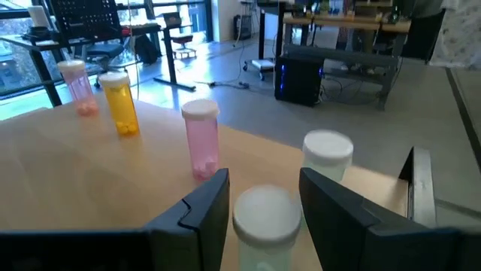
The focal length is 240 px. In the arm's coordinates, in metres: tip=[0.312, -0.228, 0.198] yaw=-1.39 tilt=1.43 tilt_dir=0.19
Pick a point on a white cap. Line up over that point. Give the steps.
White cap: pixel (265, 214)
Going straight down, the gripper lands at: (265, 261)
Error right in the picture ≈ -0.003 m
Error up in the picture ≈ -0.023 m, ignoring height (the point only appears above the landing spot because of the viewpoint)
Picture right, in the arm's axes = (cos(yaw), sin(yaw)) = (cos(-1.39), sin(-1.39)) = (0.180, -0.984)
Picture up, in the arm's axes = (-sin(yaw), cos(yaw)) = (0.984, 0.180)
Move = error right × picture right + error up × picture up = -0.003 × (0.180, -0.984) + (-0.023) × (0.984, 0.180) = (-0.023, -0.001) m
New position = tip + move = (0.312, -0.228) + (-0.023, -0.001) = (0.289, -0.229) m
Length of the move = √((-0.023)² + (-0.001)²) = 0.023 m
Lined up before moving (within 0.02 m)? 0.023 ≥ 0.02, so no
